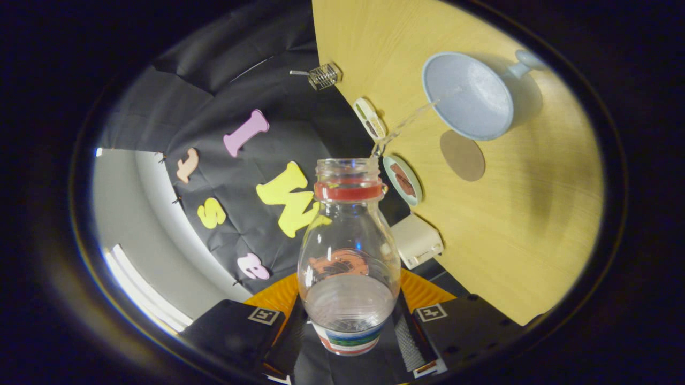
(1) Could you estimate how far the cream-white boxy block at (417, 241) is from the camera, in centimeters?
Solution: 51.8 cm
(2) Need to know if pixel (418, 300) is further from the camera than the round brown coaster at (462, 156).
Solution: no
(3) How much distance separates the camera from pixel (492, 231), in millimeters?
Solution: 231 mm
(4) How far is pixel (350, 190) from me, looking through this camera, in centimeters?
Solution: 8.2 cm
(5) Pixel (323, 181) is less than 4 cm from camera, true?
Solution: no
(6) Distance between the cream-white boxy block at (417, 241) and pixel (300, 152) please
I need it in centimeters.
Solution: 63.2 cm
